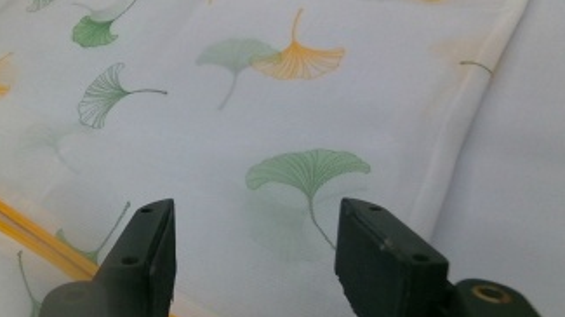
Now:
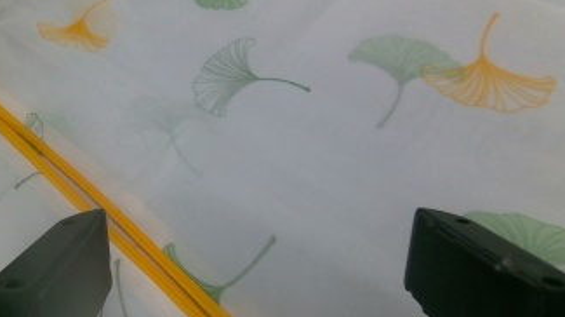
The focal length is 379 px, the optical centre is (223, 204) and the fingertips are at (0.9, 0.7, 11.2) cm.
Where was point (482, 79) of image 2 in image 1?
[293, 58]
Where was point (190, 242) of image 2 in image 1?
[75, 225]
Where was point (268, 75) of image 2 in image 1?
[135, 89]
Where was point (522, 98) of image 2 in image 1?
[322, 66]
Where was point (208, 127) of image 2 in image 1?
[90, 137]
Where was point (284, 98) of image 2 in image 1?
[148, 103]
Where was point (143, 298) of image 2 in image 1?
[41, 276]
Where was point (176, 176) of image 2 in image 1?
[62, 178]
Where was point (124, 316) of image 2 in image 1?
[29, 294]
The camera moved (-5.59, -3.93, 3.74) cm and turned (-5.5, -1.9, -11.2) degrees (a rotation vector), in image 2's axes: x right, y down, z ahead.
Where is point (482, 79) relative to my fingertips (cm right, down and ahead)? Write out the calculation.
Match in image 1: (293, 58)
Lens distortion: small
Without the rotation = (293, 58) rotated by (5.5, 1.9, 11.2) degrees = (341, 32)
Shift in x = 341 - 482 = -141 px
Pixels from centre = 341 - 223 = 118 px
Depth = (focal length × move right - pixels from centre × move ahead) / shift = (379 × (-5.59) - 118 × 3.74) / (-141) = (-2118.61 - 441.32) / (-141) = -2559.93 / (-141) = 18.2 cm
Right of the camera ≈ 12.6 cm
Down from the camera ≈ -6.1 cm
Offset = (right, down, depth) - fingertips = (12.6, -6.1, 18.2) - (0.9, 0.7, 11.2) = (11.7, -6.8, 7.0) cm
Would closing now pinch that exact spot? no
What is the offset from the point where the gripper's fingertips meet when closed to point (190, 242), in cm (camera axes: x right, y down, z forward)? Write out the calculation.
Match in image 1: (75, 225)
Lens distortion: small
Without the rotation = (75, 225) rotated by (5.5, 1.9, 11.2) degrees = (91, 161)
Shift in x = 91 - 190 = -99 px
Pixels from centre = 91 - 223 = -132 px
Depth = (focal length × move right - pixels from centre × move ahead) / shift = (379 × (-5.59) - (-132) × 3.74) / (-99) = (-2118.61 - (-493.68)) / (-99) = -1624.93 / (-99) = 16.4 cm
Right of the camera = (x - centre x) × depth / focal length = (190 - 223) × 16.4 / 379 = -1.4 cm
Down from the camera = (y - centre y) × depth / focal length = (242 - 204) × 16.4 / 379 = 1.6 cm
Offset = (right, down, depth) - fingertips = (-1.4, 1.6, 16.4) - (0.9, 0.7, 11.2) = (-2.3, 0.9, 5.2) cm
Would closing now pinch that exact spot? no
